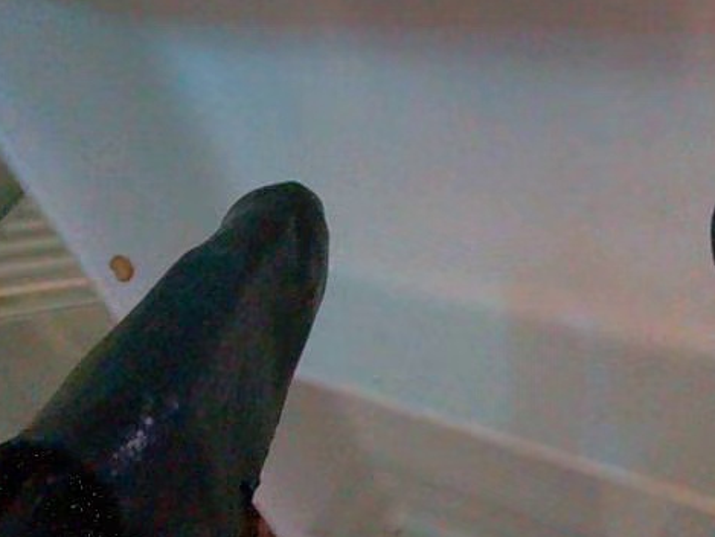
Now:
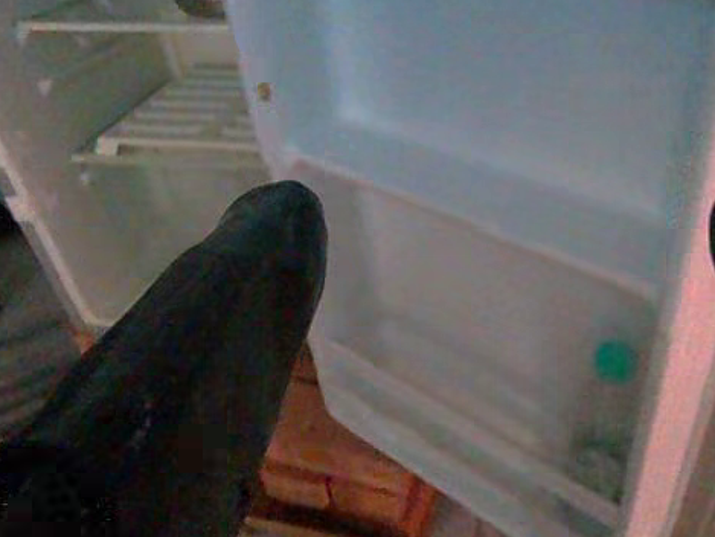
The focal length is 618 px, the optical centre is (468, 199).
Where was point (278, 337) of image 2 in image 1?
on the gripper
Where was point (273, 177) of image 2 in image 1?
hidden
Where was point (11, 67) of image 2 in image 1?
out of view
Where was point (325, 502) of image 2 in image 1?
out of view
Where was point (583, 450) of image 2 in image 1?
out of view
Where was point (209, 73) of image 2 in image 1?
hidden
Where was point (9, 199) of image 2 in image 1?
out of view
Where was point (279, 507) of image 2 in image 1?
out of view
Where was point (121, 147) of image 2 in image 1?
out of view
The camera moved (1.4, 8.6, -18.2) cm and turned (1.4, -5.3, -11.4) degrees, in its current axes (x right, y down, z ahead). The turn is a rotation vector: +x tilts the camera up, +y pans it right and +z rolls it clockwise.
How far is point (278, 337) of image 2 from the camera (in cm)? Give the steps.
Same point in image 1: it moves with the camera, so can't triangulate
Depth by eye ~ 8.2 cm
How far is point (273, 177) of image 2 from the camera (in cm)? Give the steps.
Same point in image 1: hidden, so can't triangulate
Depth by eye ~ 48.3 cm
